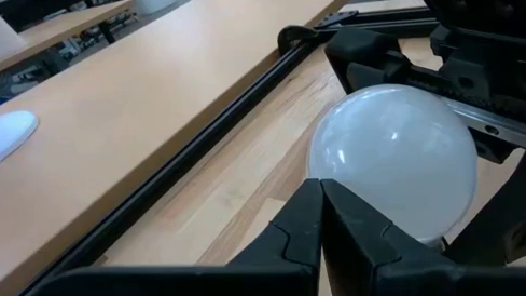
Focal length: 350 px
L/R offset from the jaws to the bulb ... right 26 mm
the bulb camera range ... 123 mm
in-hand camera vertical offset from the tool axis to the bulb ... up 9 mm
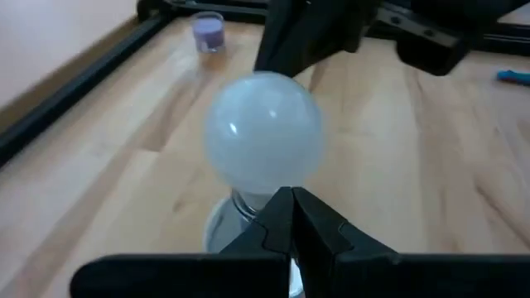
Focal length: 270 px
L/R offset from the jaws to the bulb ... left 12 mm
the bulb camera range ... 116 mm
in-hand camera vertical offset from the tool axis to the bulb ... up 22 mm
